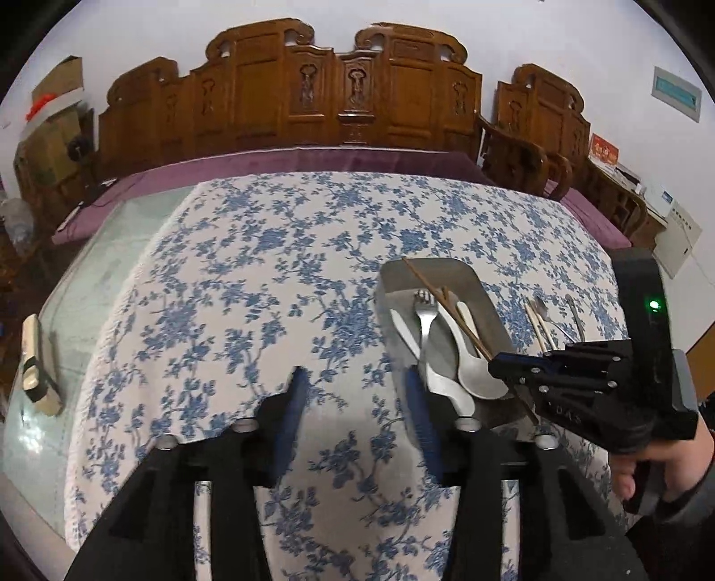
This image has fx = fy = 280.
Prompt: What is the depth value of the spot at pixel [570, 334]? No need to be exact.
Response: Around 33 cm.

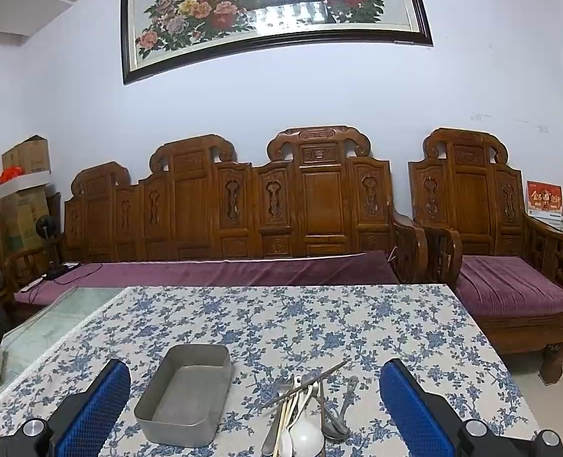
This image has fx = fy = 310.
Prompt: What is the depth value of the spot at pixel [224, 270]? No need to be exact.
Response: Around 141 cm.

